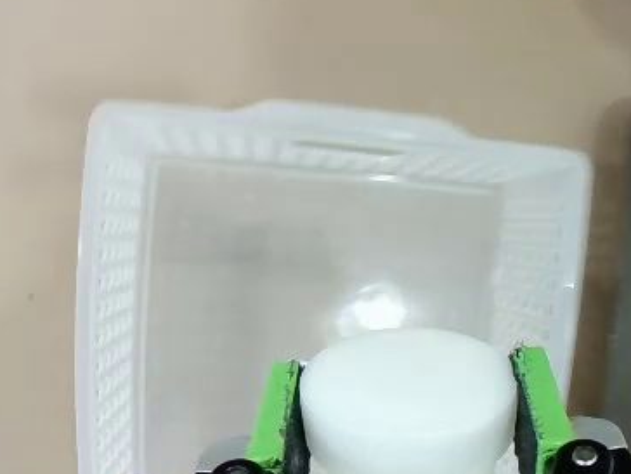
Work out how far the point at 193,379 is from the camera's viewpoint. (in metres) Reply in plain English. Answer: Relative to the camera, the point at 193,379 sits at a depth of 0.321 m.
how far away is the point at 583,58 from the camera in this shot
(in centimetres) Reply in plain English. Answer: In this image, the depth of the point at 583,58 is roughly 33.1 cm.
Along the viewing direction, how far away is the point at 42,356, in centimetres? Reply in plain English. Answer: The point at 42,356 sits 31.4 cm from the camera.
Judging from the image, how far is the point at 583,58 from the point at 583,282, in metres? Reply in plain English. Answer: The distance of the point at 583,58 from the point at 583,282 is about 0.131 m.
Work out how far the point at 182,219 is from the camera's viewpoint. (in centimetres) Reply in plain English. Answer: The z-distance from the camera to the point at 182,219 is 31.7 cm.
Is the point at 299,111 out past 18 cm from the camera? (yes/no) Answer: yes
